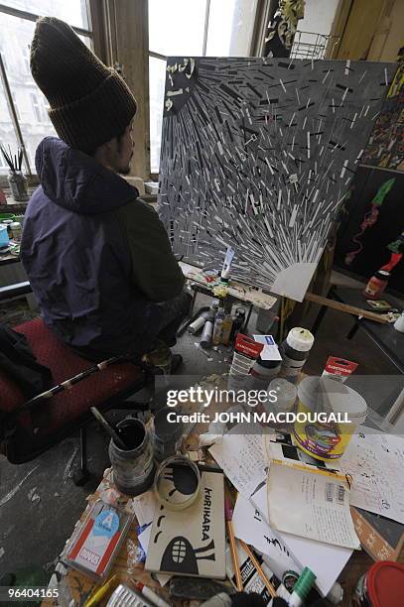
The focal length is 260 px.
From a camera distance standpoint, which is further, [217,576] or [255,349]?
[255,349]

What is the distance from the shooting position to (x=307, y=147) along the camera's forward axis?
105 cm

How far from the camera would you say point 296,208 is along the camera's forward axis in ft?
3.85

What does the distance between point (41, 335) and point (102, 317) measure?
0.38 metres

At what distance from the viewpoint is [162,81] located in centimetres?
219

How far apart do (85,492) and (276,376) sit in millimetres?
939

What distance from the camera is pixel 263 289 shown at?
4.83 feet

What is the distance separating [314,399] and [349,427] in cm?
10

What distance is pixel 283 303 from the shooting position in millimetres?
1603

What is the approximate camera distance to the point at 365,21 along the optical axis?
2188 mm

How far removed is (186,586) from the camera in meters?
0.44

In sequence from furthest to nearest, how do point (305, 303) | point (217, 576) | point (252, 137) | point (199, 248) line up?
point (305, 303) > point (199, 248) > point (252, 137) > point (217, 576)

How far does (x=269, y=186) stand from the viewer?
1215 mm

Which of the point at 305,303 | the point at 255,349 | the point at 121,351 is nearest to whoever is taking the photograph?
the point at 255,349

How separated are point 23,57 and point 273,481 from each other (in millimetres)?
2465

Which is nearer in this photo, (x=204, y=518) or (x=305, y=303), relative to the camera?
(x=204, y=518)

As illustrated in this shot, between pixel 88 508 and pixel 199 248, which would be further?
pixel 199 248

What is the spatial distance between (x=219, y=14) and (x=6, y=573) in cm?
387

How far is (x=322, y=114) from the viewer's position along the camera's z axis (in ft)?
3.20

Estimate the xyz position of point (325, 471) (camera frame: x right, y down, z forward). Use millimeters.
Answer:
(288, 393, 599)

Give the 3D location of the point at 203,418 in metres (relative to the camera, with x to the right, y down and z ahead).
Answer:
(0.01, 0.33, 0.73)

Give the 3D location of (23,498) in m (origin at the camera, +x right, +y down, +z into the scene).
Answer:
(-0.72, 0.78, 1.03)

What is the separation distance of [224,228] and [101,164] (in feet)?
2.54
